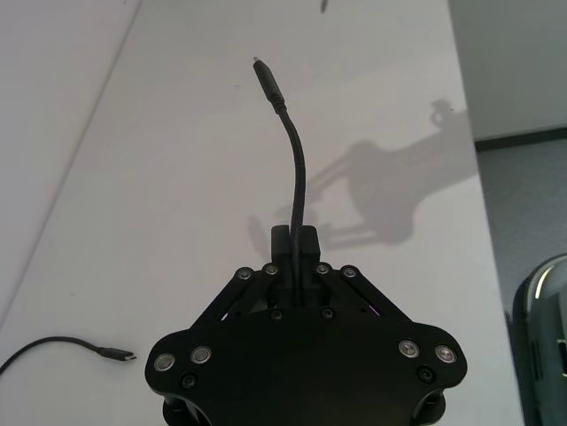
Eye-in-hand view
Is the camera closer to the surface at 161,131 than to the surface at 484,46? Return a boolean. True
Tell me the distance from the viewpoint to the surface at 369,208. 29.0 centimetres, roughly.
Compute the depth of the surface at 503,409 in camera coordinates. 19.1 centimetres.
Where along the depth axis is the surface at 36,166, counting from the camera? The camera is 45.0 centimetres from the surface at 36,166.
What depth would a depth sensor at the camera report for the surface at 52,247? The surface at 52,247 sits about 36.7 centimetres away.
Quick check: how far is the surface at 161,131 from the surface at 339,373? approx 40.2 centimetres
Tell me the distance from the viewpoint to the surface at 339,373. Its depth is about 10.2 centimetres.
